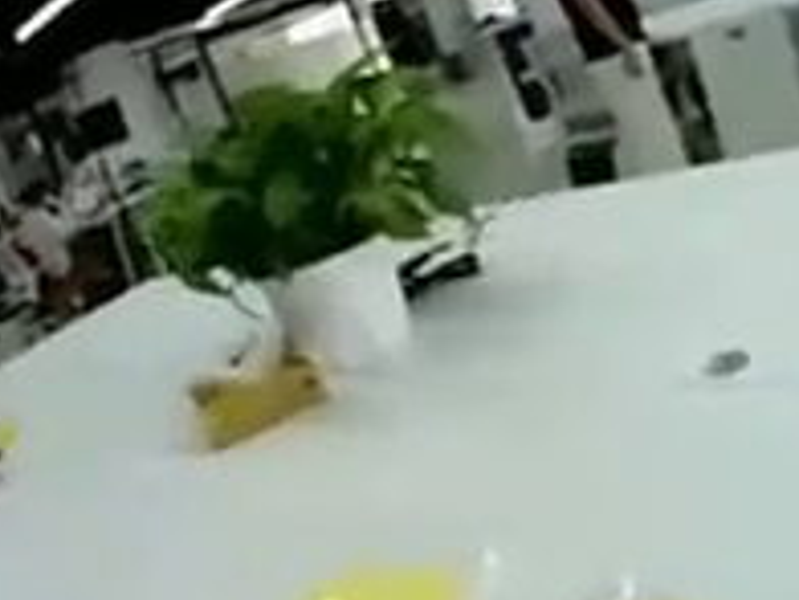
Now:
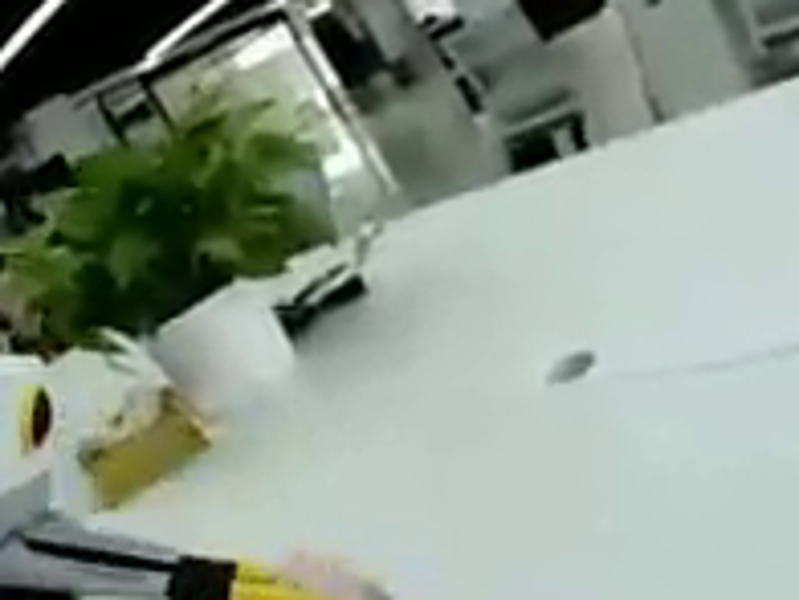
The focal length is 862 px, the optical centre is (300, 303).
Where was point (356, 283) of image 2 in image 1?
[469, 261]
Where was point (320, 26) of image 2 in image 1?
[380, 10]
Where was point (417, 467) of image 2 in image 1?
[571, 439]
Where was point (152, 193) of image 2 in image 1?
[309, 139]
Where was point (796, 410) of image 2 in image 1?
out of view
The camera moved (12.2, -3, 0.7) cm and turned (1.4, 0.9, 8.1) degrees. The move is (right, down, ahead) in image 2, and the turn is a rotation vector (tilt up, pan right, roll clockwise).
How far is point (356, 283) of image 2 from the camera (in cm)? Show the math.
Match in image 1: (469, 261)
Lens distortion: small
Without the rotation = (469, 261) rotated by (-1.4, -0.9, -8.1) degrees = (449, 260)
Disparity in x = 449 - 356 = 93 px
Pixels from centre = 449 - 300 = 149 px
Depth = (focal length · move right - pixels from centre · move ahead) / disparity = (862 · 12.2 - 149 · 0.7) / 93 = (10516.4 - 104.3) / 93 = 10412.1 / 93 = 112.0 cm
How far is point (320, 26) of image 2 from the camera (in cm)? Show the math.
Match in image 1: (380, 10)
Lens distortion: too large to triangulate
Depth by eye ≈ 584.3 cm
